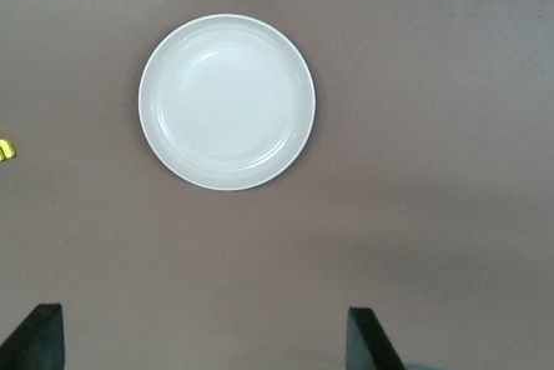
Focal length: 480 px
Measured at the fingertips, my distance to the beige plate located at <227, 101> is 41.1 centimetres.
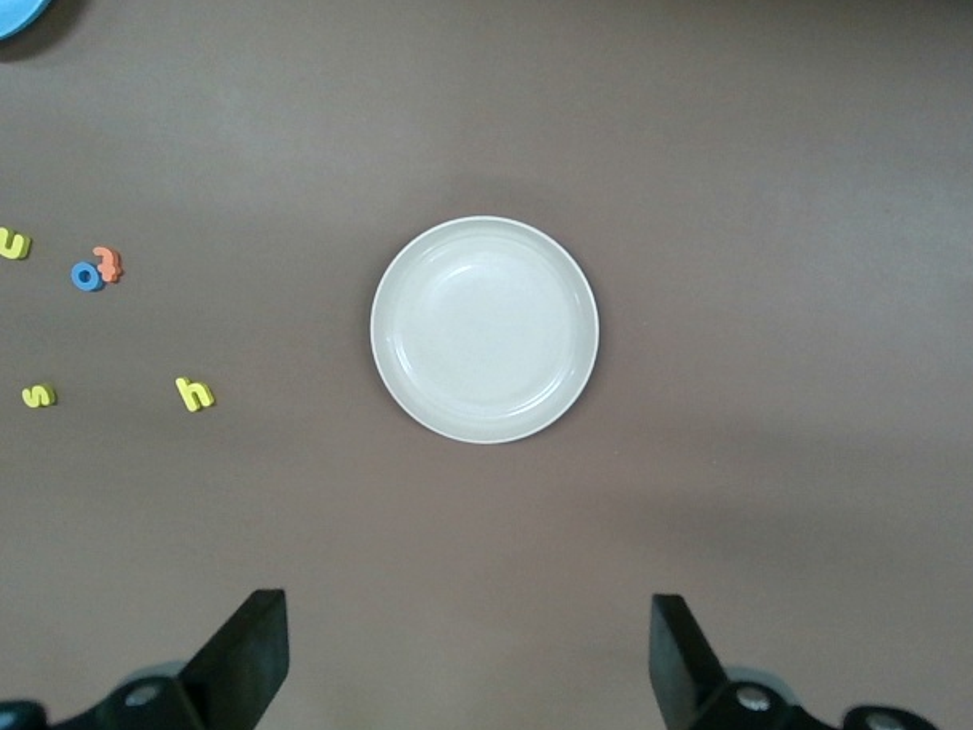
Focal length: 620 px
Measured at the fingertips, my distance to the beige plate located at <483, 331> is 40.8 centimetres.
